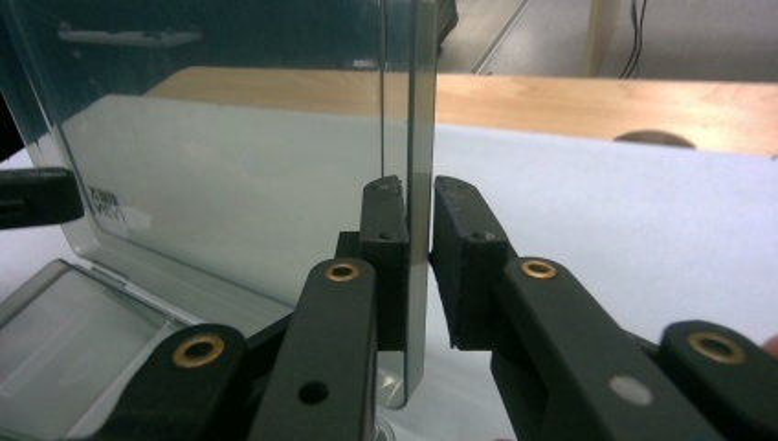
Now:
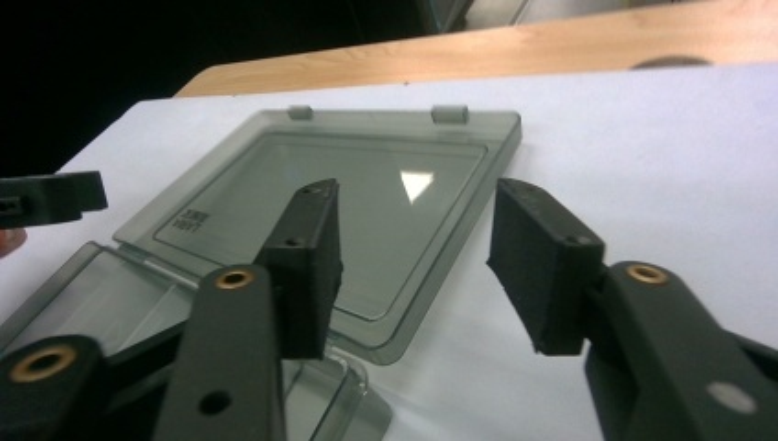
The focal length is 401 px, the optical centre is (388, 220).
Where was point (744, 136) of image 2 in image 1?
[728, 223]
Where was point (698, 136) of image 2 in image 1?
[688, 217]
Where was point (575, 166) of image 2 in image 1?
[575, 231]
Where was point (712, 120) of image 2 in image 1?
[700, 203]
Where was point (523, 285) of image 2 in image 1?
on the gripper
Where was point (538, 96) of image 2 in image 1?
[538, 155]
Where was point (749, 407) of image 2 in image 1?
on the gripper
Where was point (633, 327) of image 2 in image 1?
on the gripper
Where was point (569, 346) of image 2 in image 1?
on the gripper
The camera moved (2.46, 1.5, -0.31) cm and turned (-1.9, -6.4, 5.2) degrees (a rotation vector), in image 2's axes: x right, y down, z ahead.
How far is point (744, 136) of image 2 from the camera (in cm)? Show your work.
In image 1: (728, 223)
Lens distortion: small
Without the rotation = (728, 223) rotated by (1.9, 6.4, -5.2) degrees = (812, 173)
Disparity in x = 812 − 744 = 68 px
Pixels from centre = 812 − 388 = 424 px
Depth = (focal length × move right − pixels from centre × move ahead) ÷ disparity = (401 × 2.46 − 424 × (-0.31)) ÷ 68 = (986.46 − (-131.44)) ÷ 68 = 1117.9 ÷ 68 = 16.4 cm
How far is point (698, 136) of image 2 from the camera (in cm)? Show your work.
In image 1: (688, 217)
Lens distortion: small
Without the rotation = (688, 217) rotated by (1.9, 6.4, -5.2) degrees = (763, 171)
Disparity in x = 763 − 698 = 65 px
Pixels from centre = 763 − 388 = 375 px
Depth = (focal length × move right − pixels from centre × move ahead) ÷ disparity = (401 × 2.46 − 375 × (-0.31)) ÷ 65 = (986.46 − (-116.25)) ÷ 65 = 1102.71 ÷ 65 = 17.0 cm
